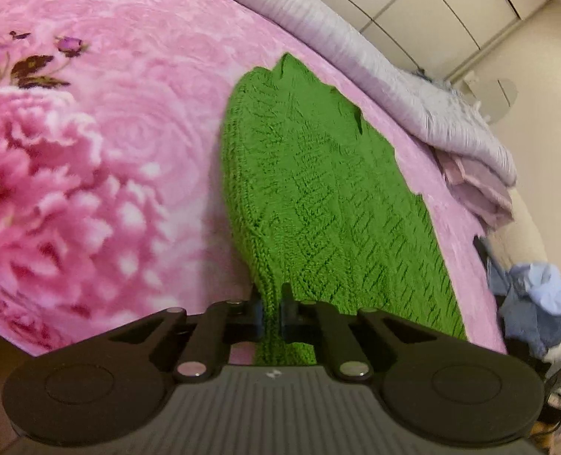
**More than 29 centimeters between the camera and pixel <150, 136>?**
No

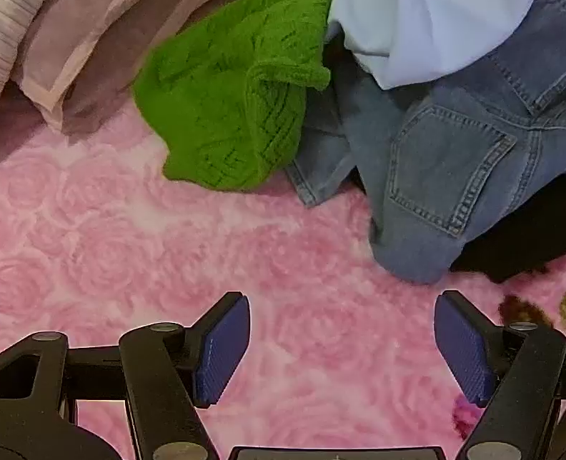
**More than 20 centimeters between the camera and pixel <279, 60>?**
Yes

